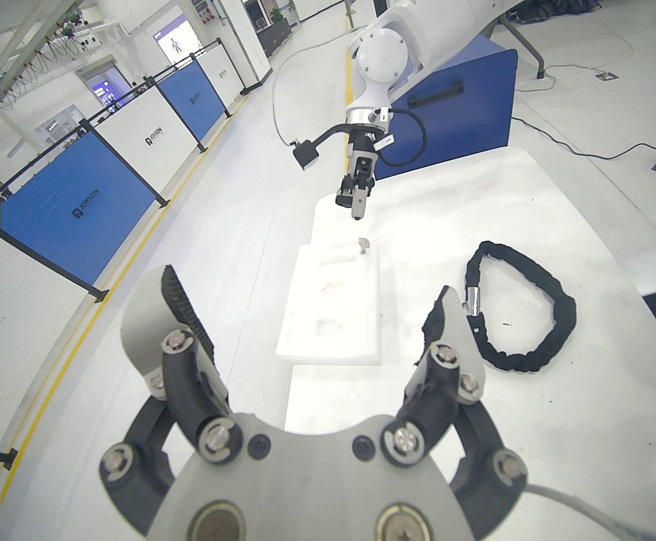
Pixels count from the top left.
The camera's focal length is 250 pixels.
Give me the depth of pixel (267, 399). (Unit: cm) 111.8 cm
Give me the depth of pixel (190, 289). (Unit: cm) 186.7 cm
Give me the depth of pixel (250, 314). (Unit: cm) 147.2 cm
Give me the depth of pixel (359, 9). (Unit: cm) 474.6 cm
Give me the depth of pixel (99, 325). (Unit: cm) 205.7 cm
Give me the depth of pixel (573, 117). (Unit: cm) 143.9 cm
